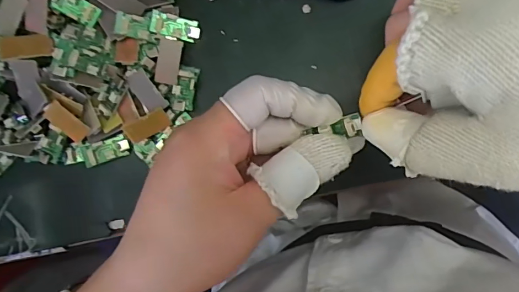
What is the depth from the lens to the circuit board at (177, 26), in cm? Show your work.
Edges: (149, 20), (200, 35)
Physical span across the view ≈ 3.6 cm
Apparent span = √((200 - 149)² + (35 - 20)²) = 53 px
Focal length ≈ 420 px
Distance = focal length × physical span / apparent span = 420 × 3.6 / 53 = 28.5 cm
